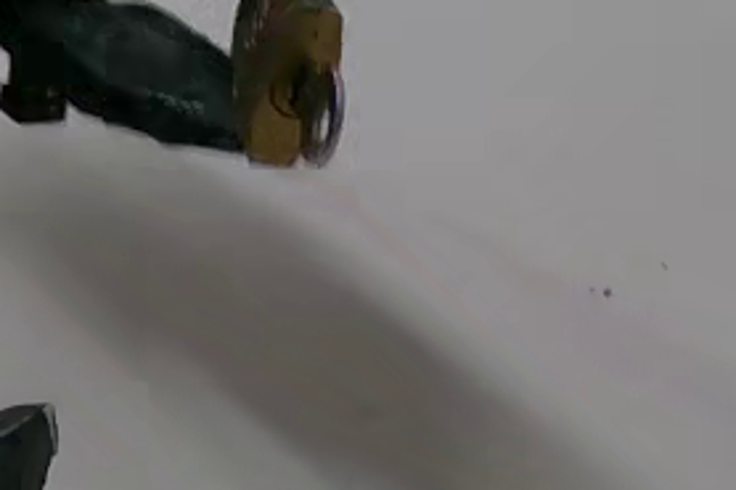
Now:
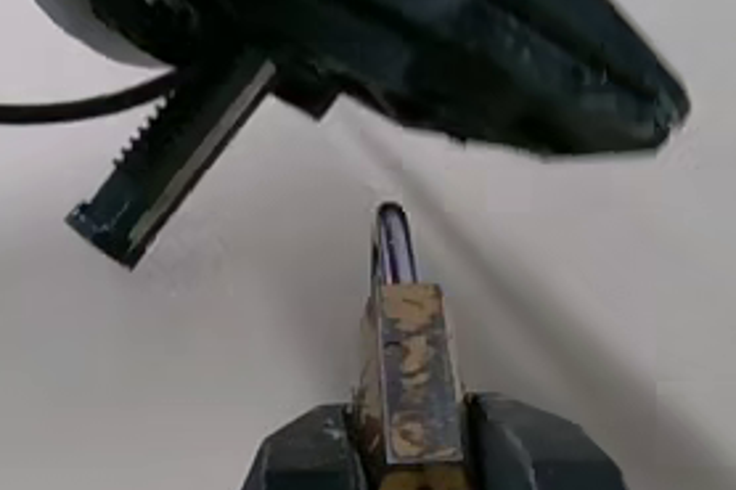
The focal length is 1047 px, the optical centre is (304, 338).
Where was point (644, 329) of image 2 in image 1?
[392, 184]
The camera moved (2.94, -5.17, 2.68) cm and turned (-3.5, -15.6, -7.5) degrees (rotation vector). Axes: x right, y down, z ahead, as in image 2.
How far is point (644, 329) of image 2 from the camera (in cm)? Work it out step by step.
In image 1: (392, 184)
Lens distortion: small
With the camera's turn undone = (392, 184) rotated by (3.5, 15.6, 7.5) degrees = (721, 139)
Parallax in y = 139 − 329 = -190 px
Pixels from centre = 139 − 338 = -199 px
Depth = (focal length × move down − pixels from centre × move ahead) ÷ parallax = (1047 × (-5.17) − (-199) × 2.68) ÷ (-190) = (-5412.99 − (-533.32)) ÷ (-190) = -4879.67 ÷ (-190) = 25.7 cm
